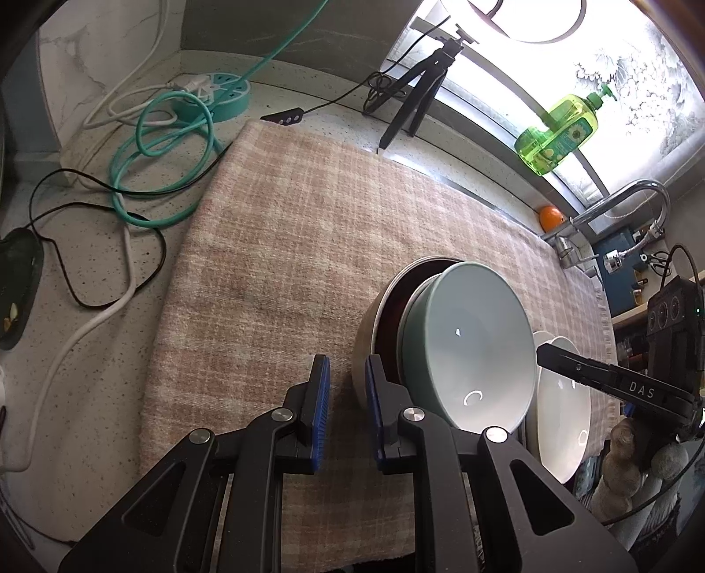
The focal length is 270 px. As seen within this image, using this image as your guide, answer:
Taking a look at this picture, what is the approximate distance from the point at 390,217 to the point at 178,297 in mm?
210

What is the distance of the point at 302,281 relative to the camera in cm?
20.8

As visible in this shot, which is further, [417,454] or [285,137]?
[285,137]

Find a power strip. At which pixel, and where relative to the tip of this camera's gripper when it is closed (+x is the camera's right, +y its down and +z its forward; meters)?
(216, 95), offset (-0.175, -0.299, 0.129)

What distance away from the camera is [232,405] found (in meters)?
0.158

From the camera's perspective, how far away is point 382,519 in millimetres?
161

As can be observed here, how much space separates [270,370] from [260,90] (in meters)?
0.422

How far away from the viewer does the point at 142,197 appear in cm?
20.6

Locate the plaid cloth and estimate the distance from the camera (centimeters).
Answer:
(287, 247), 21.3 centimeters

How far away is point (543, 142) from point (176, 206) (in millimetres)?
614

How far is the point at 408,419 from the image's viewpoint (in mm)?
74

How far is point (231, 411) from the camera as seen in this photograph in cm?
15.6

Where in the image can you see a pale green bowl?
(467, 348)

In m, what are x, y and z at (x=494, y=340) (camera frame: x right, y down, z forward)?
(0.093, 0.030, 0.151)

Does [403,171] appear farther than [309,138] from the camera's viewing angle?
Yes

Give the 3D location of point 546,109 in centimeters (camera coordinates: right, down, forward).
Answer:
(41.4, -37.9, 34.7)

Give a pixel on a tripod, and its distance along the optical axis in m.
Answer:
(419,88), 0.290 m

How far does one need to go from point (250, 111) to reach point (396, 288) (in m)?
0.343

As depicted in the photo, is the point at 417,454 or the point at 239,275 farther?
the point at 239,275

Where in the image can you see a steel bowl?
(368, 348)

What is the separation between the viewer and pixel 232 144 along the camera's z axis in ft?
0.737

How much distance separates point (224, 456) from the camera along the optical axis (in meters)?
0.062
